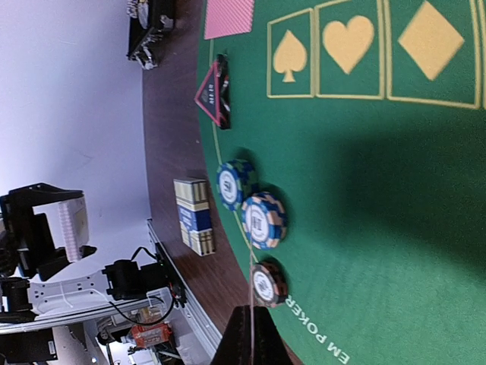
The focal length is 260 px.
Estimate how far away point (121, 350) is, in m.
3.184
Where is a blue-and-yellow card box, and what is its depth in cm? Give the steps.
Location: (191, 190)
Edge pixels: (190, 178), (198, 254)
Size in pixels = √((198 - 190)² + (254 - 178)²) = 76 px
Actual size ≈ 9.2 cm
Distance from the camera = focal length × actual size / size in pixels = 260 × 9.2 / 76 = 31.5 cm
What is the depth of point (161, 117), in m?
0.434
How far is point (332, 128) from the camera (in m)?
0.132
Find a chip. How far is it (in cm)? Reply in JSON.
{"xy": [270, 288], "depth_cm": 18.9}
